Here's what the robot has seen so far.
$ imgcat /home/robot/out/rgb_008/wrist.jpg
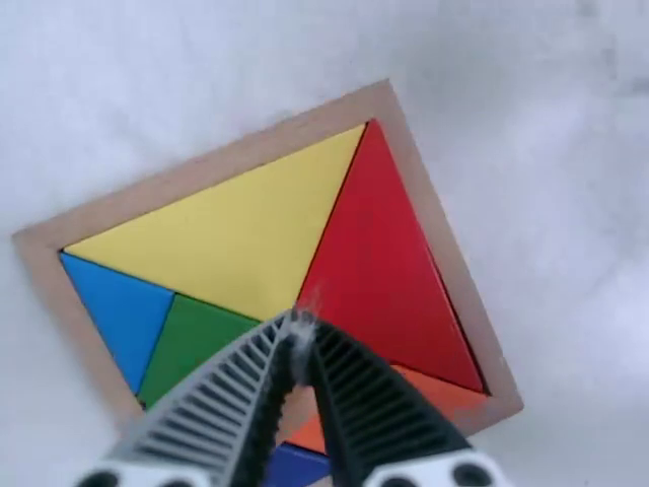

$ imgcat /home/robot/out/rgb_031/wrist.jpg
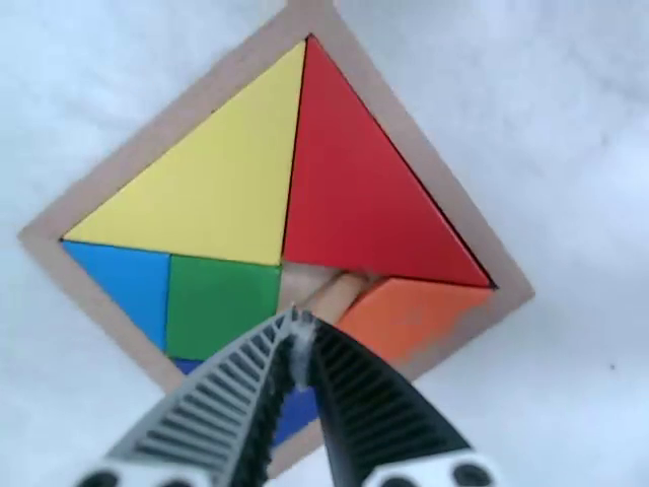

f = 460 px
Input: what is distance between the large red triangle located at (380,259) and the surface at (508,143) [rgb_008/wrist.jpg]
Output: About 6.1 cm
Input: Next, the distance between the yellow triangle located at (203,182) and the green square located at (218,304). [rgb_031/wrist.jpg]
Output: About 4.0 cm
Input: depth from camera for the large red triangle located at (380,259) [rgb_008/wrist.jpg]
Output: About 14.7 cm
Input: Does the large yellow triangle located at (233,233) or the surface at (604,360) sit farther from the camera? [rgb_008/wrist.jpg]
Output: The surface at (604,360)
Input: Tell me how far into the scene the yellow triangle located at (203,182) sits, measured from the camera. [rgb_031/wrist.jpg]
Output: About 14.5 cm
